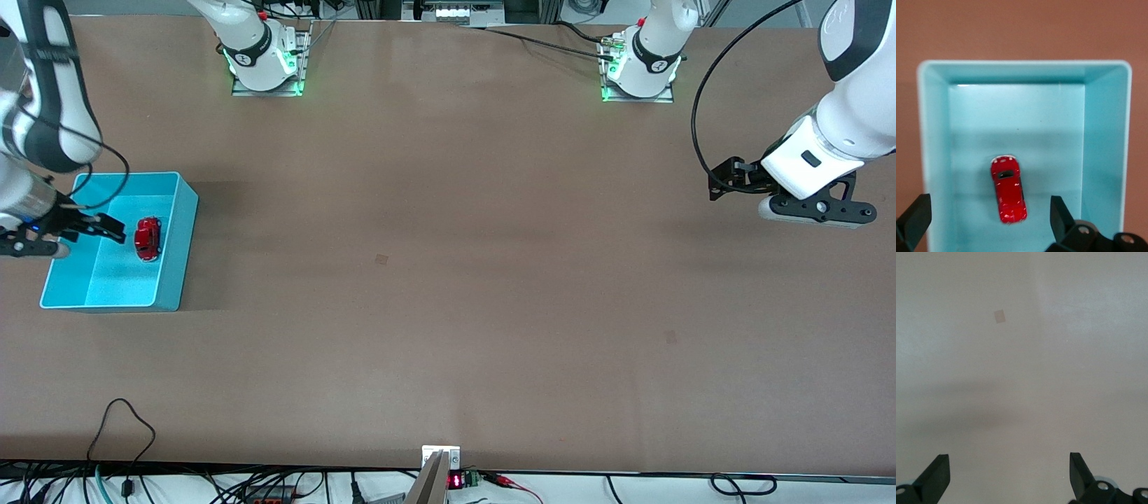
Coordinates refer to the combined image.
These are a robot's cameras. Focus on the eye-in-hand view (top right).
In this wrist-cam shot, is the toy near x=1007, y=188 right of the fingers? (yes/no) Yes
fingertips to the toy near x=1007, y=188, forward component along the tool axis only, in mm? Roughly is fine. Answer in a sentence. In the gripper's forward direction, the gap from the tips to the toy near x=1007, y=188 measures 126 millimeters.
